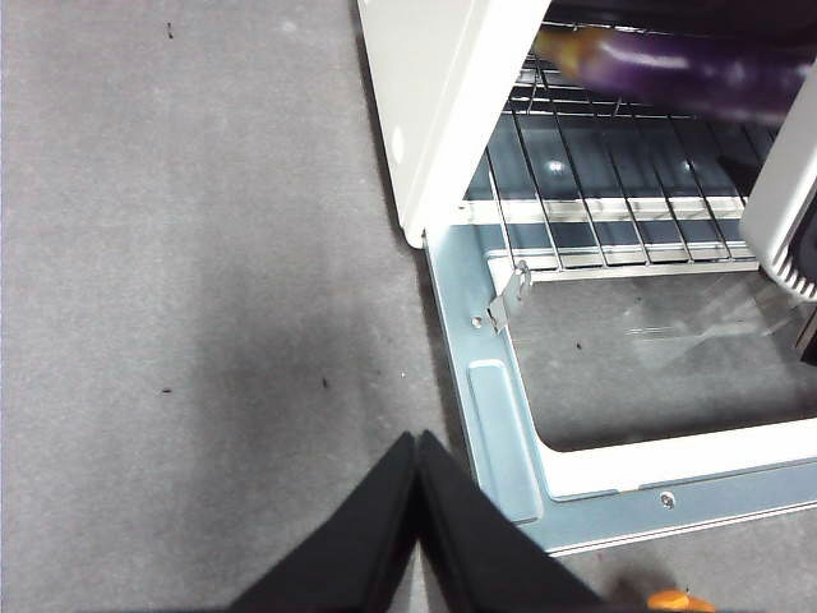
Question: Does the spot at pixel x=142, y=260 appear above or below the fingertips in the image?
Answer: above

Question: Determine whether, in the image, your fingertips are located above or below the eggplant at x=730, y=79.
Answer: below

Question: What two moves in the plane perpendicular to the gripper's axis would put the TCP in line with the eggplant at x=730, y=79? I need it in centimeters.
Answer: right 15.3, then up 7.6

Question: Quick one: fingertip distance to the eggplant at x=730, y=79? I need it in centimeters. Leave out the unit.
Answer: 26.5

